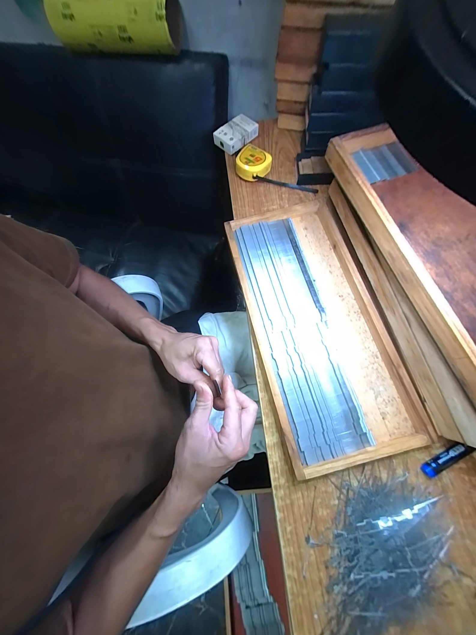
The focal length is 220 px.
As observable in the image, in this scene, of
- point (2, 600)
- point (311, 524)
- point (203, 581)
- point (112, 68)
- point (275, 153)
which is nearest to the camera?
point (2, 600)

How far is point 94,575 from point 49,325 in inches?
11.96

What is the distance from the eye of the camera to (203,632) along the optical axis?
81.1 cm

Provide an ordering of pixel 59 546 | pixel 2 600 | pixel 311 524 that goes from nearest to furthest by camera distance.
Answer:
1. pixel 2 600
2. pixel 59 546
3. pixel 311 524

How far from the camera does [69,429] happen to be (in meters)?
0.198

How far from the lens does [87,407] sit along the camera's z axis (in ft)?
0.729

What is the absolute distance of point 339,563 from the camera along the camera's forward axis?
274mm

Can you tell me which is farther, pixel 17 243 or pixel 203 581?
pixel 203 581

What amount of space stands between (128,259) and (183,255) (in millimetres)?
209

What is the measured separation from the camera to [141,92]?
0.626 m

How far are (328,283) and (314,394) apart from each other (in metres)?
0.194

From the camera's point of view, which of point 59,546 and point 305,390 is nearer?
point 59,546

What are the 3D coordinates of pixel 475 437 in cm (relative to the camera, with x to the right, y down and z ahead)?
(26.7, 13.5, 24.2)

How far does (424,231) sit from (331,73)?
288 millimetres

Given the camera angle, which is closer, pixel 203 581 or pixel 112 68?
pixel 203 581

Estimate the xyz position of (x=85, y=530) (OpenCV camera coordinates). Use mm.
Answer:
(-145, 202, 204)

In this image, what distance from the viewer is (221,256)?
0.879 metres

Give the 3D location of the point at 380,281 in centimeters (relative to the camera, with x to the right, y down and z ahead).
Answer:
(22.3, -5.6, 33.7)

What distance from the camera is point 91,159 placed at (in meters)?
0.789

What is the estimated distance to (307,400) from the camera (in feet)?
1.072

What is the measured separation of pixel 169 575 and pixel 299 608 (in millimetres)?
212

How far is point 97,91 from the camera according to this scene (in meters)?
0.661

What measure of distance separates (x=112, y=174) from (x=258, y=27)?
2.071 ft
